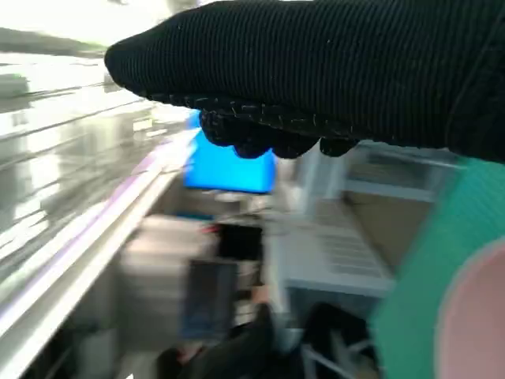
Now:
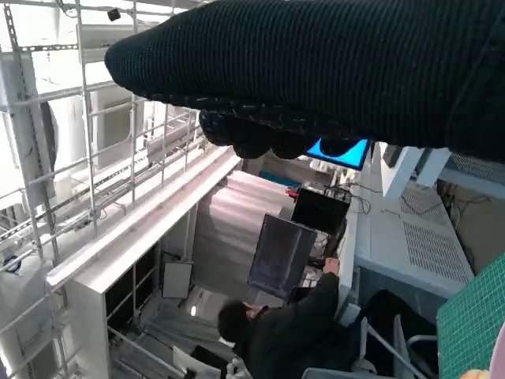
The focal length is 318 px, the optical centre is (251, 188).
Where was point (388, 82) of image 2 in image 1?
on the gripper
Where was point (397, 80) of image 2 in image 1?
on the gripper
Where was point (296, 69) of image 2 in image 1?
on the gripper
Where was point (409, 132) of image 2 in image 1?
on the gripper
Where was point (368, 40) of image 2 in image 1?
on the gripper
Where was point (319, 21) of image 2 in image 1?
on the gripper
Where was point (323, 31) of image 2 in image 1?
on the gripper
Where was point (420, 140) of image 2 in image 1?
on the gripper
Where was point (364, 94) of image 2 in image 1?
on the gripper
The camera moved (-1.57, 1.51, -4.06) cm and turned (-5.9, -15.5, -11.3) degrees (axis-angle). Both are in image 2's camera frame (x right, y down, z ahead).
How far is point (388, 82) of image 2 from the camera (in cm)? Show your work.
Match in image 1: it moves with the camera, so can't triangulate
Estimated depth ≈ 5.5 cm
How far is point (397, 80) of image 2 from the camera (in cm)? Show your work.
Match in image 1: it moves with the camera, so can't triangulate
Estimated depth ≈ 5.5 cm
